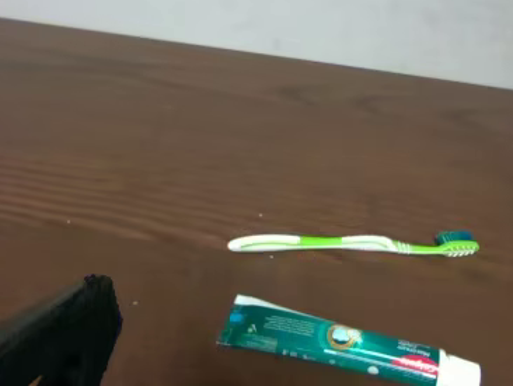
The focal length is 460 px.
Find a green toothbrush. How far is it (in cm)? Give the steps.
Location: (454, 244)
Opposite edges: (229, 244), (477, 244)
Apparent size = 477 − 229 = 248 px
Actual size ≈ 18.8 cm
Depth = focal length × actual size ÷ apparent size = 460 × 18.8 ÷ 248 = 34.9 cm
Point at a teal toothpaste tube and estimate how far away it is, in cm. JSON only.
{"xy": [271, 329], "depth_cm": 26.0}
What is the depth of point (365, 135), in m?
0.473
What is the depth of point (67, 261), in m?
0.292
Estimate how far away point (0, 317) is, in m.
0.253
